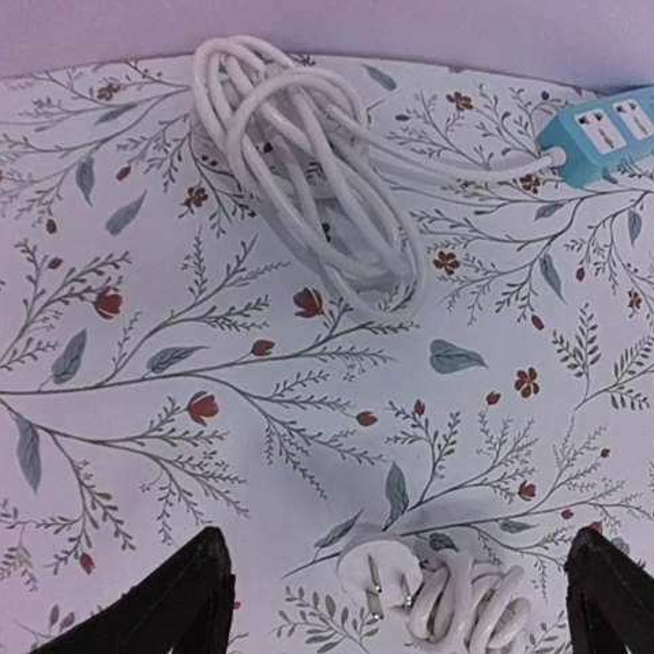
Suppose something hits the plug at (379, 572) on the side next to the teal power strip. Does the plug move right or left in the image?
Left

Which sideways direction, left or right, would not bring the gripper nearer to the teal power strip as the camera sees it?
Left

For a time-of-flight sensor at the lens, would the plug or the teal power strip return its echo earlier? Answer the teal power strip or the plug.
The plug

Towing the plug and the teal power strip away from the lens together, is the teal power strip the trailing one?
No

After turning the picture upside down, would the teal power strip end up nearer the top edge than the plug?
No

